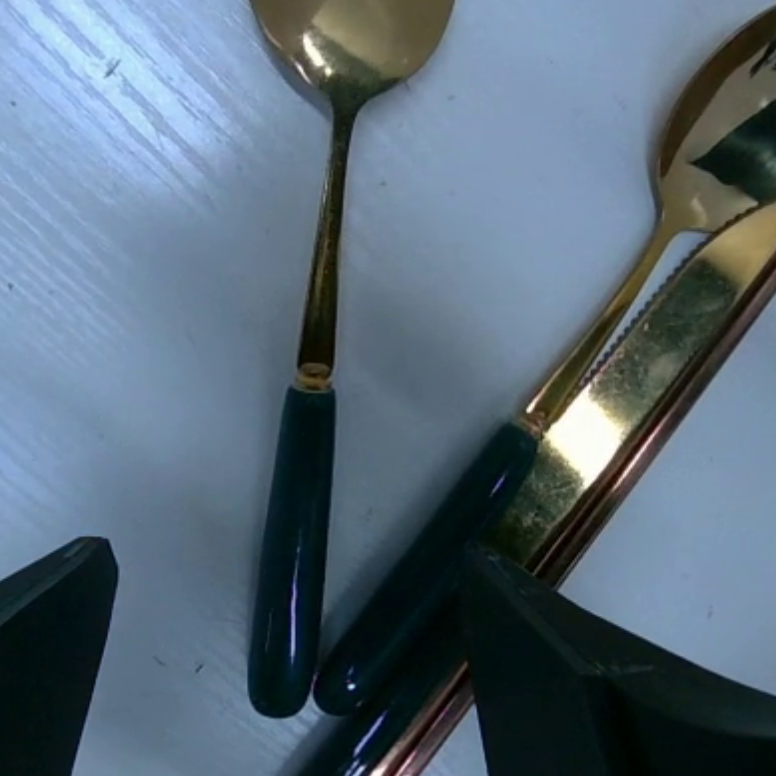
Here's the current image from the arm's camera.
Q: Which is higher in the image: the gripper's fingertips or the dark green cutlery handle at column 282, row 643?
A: The gripper's fingertips.
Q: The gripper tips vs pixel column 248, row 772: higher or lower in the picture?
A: Higher.
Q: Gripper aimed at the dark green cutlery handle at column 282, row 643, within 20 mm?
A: No.
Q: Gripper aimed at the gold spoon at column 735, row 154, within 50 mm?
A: No.
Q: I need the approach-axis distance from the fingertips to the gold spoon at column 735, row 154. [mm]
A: 61 mm.
